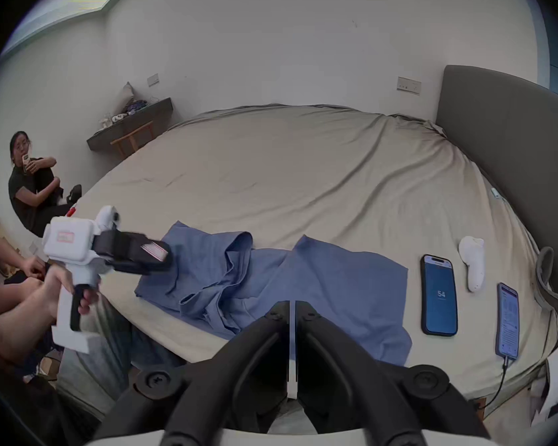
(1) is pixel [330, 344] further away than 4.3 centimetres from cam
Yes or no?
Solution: yes
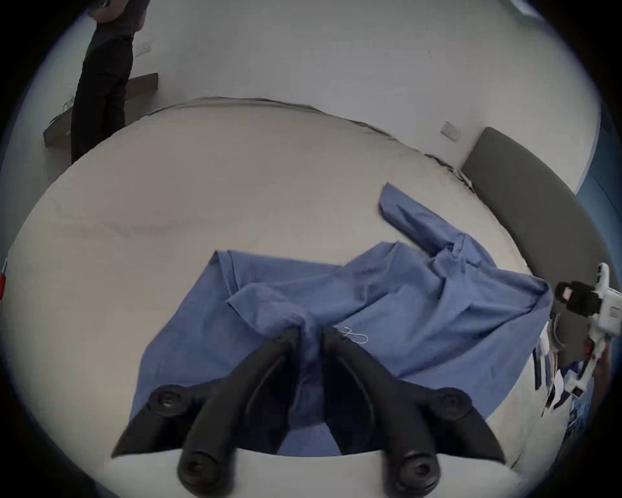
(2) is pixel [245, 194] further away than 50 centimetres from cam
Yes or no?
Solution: no
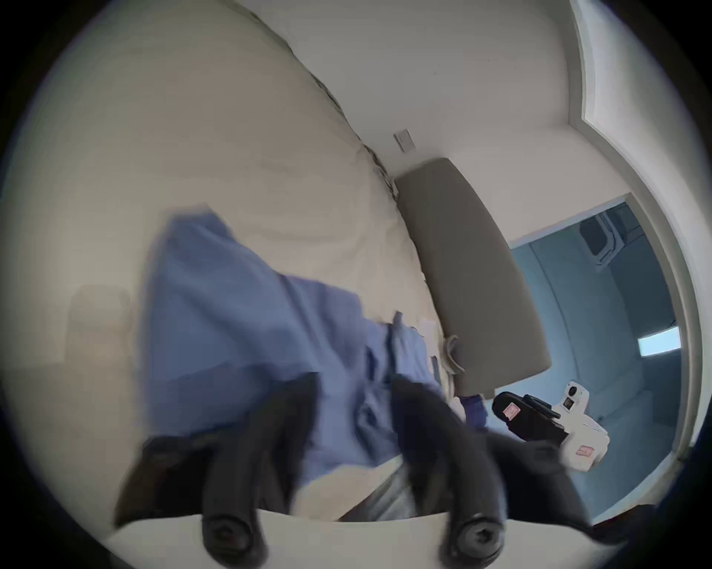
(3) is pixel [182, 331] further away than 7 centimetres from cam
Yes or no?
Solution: yes
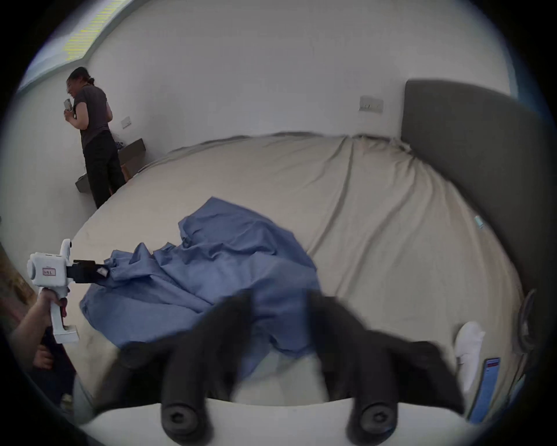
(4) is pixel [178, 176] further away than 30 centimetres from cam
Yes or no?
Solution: yes
